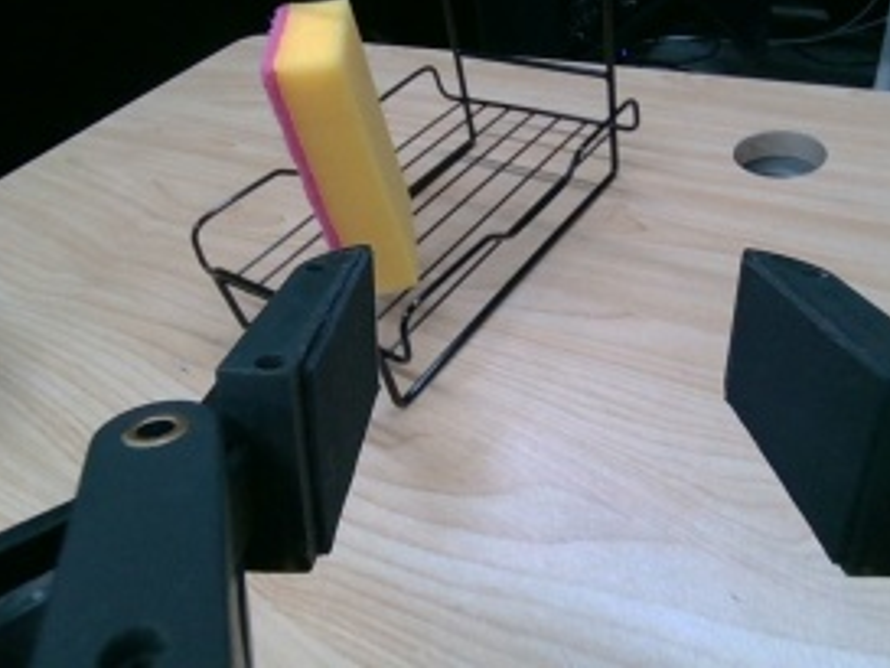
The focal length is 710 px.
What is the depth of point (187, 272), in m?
0.417
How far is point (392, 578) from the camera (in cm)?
24.9
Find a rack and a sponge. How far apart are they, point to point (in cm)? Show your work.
Rack: at (510, 167), depth: about 44.2 cm
Sponge: at (317, 83), depth: about 24.7 cm
Offset in the image plane: about 7.1 cm
Depth offset = 44.2 - 24.7 = 19.5 cm
Total distance = sqrt(offset in the image plane^2 + depth offset^2) = sqrt(7.1^2 + 19.5^2) = 20.8 cm
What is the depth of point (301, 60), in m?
0.246
